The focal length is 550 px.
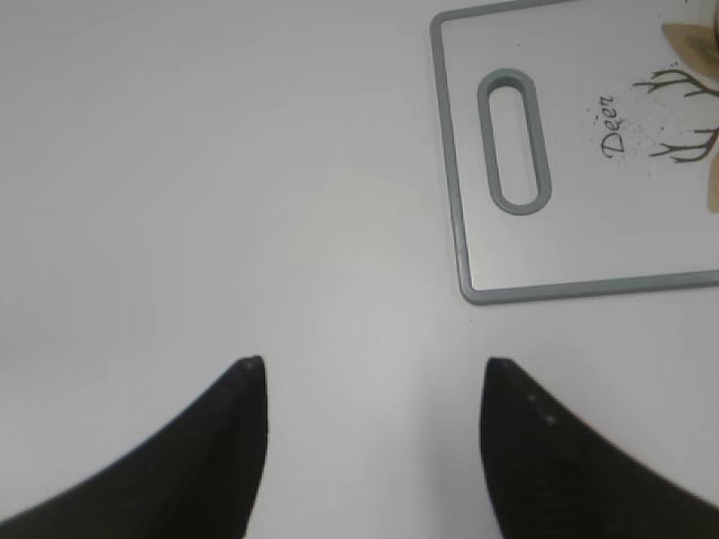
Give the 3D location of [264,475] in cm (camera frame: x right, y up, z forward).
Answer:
(-6.3, -14.3, 35.6)

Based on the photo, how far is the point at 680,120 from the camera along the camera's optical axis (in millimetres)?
367

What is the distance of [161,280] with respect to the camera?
404 mm

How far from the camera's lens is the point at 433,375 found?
1.166ft

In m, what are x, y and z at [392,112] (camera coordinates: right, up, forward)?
(0.023, 0.104, 0.410)

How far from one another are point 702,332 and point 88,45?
1.676 feet

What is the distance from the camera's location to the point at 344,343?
370mm

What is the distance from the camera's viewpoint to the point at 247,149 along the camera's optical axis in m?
0.421

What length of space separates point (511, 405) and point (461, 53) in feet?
1.172

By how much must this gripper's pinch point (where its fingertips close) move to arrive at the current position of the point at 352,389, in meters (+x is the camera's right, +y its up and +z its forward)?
(-0.009, -0.057, 0.241)

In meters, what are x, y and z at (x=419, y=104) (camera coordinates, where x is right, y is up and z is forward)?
(0.042, 0.109, 0.408)

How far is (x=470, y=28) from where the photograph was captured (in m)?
0.410

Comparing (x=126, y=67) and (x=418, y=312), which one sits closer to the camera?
(x=418, y=312)

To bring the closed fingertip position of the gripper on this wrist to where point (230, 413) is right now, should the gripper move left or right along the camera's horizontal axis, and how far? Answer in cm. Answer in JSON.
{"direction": "left", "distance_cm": 2.4}

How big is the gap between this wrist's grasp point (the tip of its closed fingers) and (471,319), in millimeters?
251

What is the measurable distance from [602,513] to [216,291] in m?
0.355

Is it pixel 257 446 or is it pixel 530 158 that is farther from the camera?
pixel 530 158

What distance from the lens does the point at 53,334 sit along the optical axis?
0.406 metres

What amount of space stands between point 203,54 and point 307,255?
0.195 meters

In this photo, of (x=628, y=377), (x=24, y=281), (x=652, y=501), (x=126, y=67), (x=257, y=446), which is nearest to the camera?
(x=652, y=501)

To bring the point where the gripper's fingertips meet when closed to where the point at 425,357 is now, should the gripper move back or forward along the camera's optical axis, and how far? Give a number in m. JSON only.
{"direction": "forward", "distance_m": 0.239}

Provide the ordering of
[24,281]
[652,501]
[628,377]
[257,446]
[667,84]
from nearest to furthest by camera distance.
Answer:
[652,501]
[257,446]
[628,377]
[667,84]
[24,281]

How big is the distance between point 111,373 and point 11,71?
0.936ft

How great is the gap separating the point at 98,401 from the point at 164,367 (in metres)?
0.052

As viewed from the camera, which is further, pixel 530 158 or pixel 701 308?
pixel 530 158

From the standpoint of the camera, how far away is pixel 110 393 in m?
0.387

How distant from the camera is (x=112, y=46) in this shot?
0.467m
